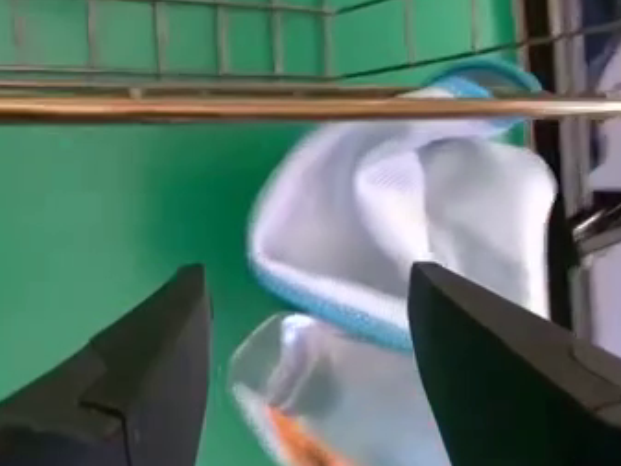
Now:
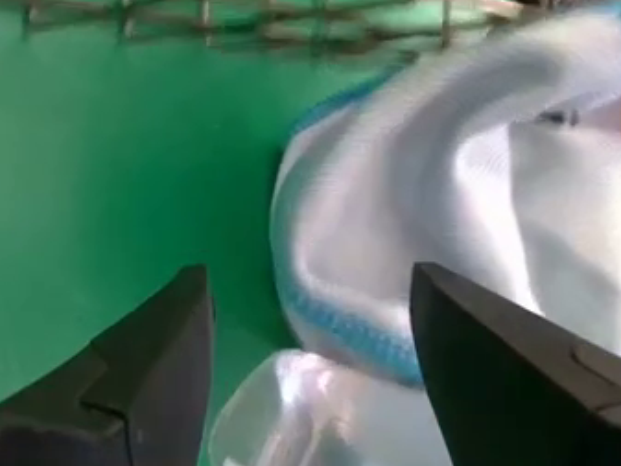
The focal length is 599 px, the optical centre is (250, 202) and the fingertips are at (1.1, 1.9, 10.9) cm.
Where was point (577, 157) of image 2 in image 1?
[496, 170]
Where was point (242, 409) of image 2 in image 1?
[253, 348]
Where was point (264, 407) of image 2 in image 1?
[269, 347]
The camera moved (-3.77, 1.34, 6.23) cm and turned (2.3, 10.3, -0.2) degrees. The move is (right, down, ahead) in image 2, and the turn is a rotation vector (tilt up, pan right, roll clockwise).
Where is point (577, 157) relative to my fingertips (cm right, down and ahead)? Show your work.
Match in image 1: (496, 170)
Lens distortion: small
Without the rotation = (496, 170) rotated by (-2.3, -10.3, 0.2) degrees = (377, 196)
Shift in x = 377 − 577 = -200 px
Pixels from centre = 377 − 250 = 127 px
Depth = (focal length × move right − pixels from centre × move ahead) / shift = (599 × (-3.77) − 127 × 6.23) / (-200) = (-2258.23 − 791.21) / (-200) = -3049.44 / (-200) = 15.2 cm
Right of the camera = (x − centre x) × depth / focal length = (577 − 250) × 15.2 / 599 = 8.3 cm
Down from the camera = (y − centre y) × depth / focal length = (157 − 202) × 15.2 / 599 = -1.1 cm
Offset = (right, down, depth) − fingertips = (8.3, -1.1, 15.2) − (1.1, 1.9, 10.9) = (7.2, -3.0, 4.3) cm
Between the fingers? no
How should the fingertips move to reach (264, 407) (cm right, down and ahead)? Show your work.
Match in image 1: (269, 347)
Lens distortion: small
Without the rotation = (269, 347) rotated by (-2.3, -10.3, 0.2) degrees = (160, 374)
Shift in x = 160 − 264 = -104 px
Pixels from centre = 160 − 250 = -90 px
Depth = (focal length × move right − pixels from centre × move ahead) / shift = (599 × (-3.77) − (-90) × 6.23) / (-104) = (-2258.23 − (-560.7)) / (-104) = -1697.53 / (-104) = 16.3 cm
Right of the camera = (x − centre x) × depth / focal length = (264 − 250) × 16.3 / 599 = 0.4 cm
Down from the camera = (y − centre y) × depth / focal length = (407 − 202) × 16.3 / 599 = 5.6 cm
Offset = (right, down, depth) − fingertips = (0.4, 5.6, 16.3) − (1.1, 1.9, 10.9) = (-0.7, 3.7, 5.4) cm
Between the fingers? no
